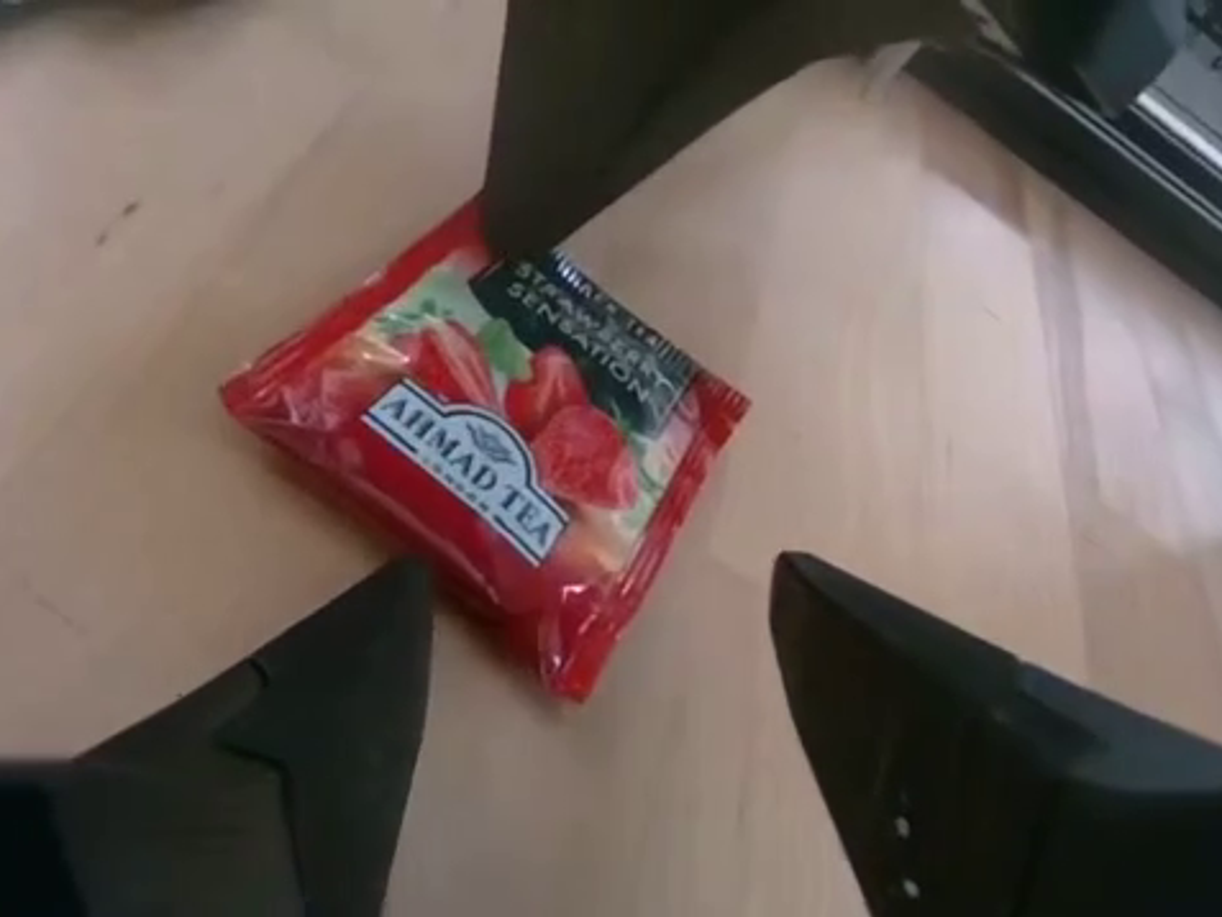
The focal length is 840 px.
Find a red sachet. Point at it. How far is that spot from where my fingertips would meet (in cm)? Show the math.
Where the fingertips would meet: pixel (590, 597), depth ≈ 10.9 cm
Red sachet: pixel (477, 395), depth ≈ 12.7 cm
Forward = object depth − fingertip depth = 12.7 − 10.9 = 1.8 cm
Right of the fingertips ≈ -1.5 cm
Down from the fingertips ≈ -2.8 cm
Total distance = √(forward² + right² + down²) = √(1.8² + (-1.5)² + (-2.8)²) = 3.7 cm
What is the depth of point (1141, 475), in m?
0.229
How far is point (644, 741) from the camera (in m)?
0.117
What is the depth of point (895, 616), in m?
0.086
